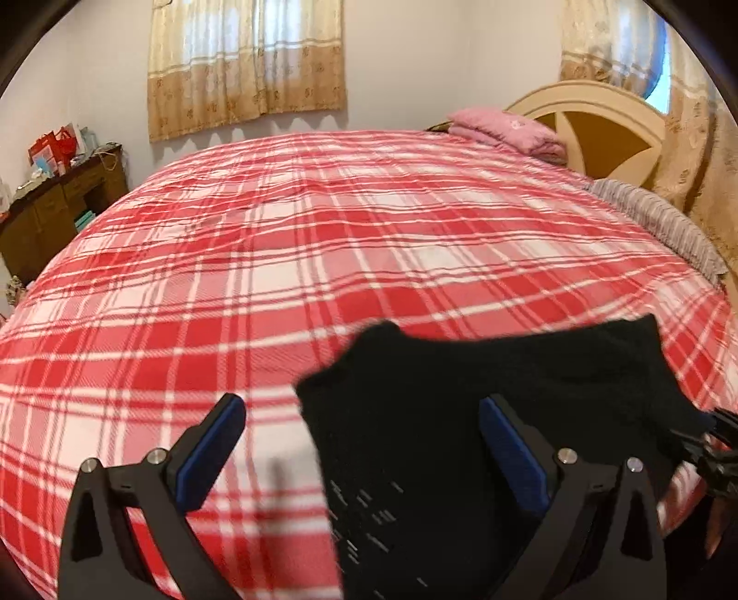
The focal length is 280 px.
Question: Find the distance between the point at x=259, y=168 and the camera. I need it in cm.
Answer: About 55.6cm.

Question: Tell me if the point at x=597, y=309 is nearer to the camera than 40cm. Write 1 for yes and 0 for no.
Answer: 1

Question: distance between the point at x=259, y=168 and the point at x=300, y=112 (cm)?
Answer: About 156.2cm.

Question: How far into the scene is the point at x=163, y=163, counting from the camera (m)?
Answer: About 1.533m.

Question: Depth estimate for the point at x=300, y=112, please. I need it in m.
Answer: About 1.622m.

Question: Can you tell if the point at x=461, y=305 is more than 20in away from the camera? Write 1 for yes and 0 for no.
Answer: 0

